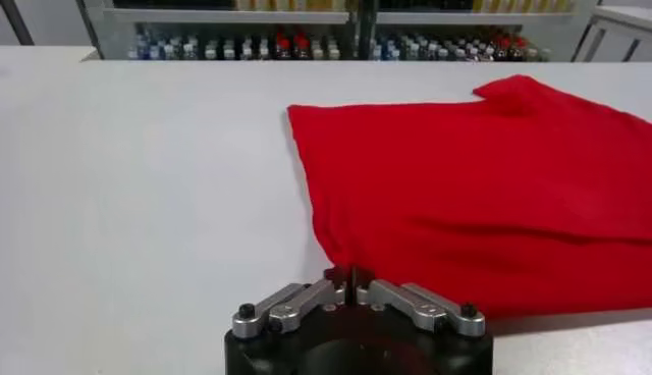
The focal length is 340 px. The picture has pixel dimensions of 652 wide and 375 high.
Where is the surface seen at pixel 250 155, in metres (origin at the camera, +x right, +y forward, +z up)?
(-0.090, 0.398, 0.044)

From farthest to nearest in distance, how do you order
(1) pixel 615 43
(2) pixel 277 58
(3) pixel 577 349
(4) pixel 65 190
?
1. (1) pixel 615 43
2. (2) pixel 277 58
3. (4) pixel 65 190
4. (3) pixel 577 349

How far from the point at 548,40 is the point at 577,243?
1.688m

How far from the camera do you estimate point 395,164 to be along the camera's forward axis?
38.4 cm

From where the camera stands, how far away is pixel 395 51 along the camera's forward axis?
1.442 metres

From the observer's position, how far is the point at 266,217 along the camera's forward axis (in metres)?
0.321

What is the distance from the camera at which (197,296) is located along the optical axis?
25.3cm

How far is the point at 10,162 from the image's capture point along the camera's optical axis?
0.371 metres

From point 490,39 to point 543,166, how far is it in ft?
4.691

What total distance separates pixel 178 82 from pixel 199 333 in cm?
45.0

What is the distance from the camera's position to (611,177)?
0.380 metres

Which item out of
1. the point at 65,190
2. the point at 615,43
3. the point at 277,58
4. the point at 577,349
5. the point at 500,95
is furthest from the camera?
the point at 615,43

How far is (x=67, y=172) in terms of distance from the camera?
361mm

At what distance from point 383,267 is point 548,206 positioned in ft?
0.628

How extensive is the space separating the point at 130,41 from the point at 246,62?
1067 mm

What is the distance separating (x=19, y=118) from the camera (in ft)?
1.454

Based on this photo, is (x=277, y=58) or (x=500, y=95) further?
(x=277, y=58)

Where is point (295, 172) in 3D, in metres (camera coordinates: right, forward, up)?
(-0.034, 0.377, 0.022)

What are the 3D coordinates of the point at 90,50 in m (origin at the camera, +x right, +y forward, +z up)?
(-0.454, 0.640, 0.273)

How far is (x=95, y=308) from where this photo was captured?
0.795 ft

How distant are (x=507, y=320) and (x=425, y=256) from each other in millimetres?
74

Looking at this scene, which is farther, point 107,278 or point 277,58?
point 277,58
